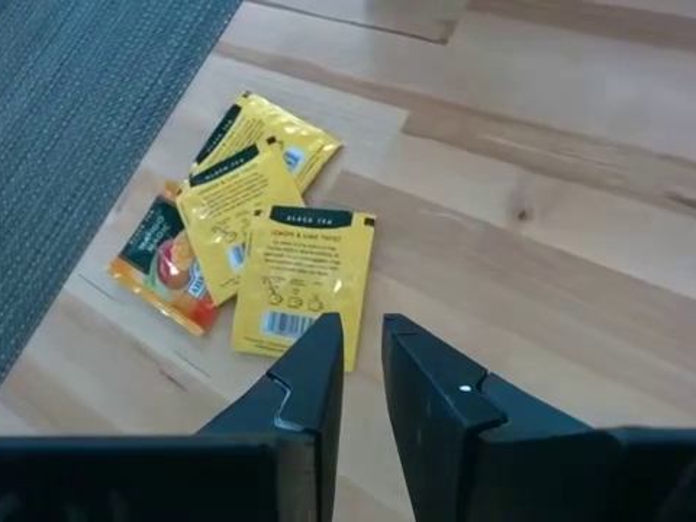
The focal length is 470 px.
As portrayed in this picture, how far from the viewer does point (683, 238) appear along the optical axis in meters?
0.205

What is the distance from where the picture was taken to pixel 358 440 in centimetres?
21.4

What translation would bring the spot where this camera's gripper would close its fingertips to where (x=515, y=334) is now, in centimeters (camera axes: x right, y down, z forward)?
(6.8, 1.4, 10.1)

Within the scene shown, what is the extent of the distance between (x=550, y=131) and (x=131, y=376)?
25.1 centimetres

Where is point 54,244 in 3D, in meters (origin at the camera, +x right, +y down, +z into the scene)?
(-0.188, -0.011, 0.293)

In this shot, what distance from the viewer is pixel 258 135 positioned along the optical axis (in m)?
0.271

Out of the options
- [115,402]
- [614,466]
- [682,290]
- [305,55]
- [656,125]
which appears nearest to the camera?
[614,466]

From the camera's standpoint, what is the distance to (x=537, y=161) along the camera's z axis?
23.1cm

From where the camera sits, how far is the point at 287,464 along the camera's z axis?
35 mm

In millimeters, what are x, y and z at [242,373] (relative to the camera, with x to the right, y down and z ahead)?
(-53, 56, 235)

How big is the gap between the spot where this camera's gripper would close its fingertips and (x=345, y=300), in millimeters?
119

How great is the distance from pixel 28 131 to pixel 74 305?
0.490 ft

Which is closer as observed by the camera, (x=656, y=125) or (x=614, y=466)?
(x=614, y=466)

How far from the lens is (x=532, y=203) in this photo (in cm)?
22.5

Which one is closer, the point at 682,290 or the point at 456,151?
the point at 682,290

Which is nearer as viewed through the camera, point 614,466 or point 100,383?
point 614,466

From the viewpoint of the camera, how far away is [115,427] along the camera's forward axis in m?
0.246

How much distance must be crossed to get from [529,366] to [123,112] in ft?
0.953

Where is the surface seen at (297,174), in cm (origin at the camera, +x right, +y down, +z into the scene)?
(-2.7, -4.7, 25.7)

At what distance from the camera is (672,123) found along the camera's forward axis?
0.722 feet

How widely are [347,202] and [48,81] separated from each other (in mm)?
262

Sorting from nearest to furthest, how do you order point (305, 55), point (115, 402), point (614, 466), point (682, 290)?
point (614, 466), point (682, 290), point (115, 402), point (305, 55)

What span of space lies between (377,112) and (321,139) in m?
0.034

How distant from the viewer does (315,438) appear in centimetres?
5.7

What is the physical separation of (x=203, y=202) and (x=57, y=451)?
0.239 metres

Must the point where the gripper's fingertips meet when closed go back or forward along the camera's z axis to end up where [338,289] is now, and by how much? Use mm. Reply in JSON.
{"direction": "forward", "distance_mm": 120}

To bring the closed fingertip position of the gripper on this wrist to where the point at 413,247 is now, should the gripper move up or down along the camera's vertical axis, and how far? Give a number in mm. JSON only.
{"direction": "up", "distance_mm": 25}
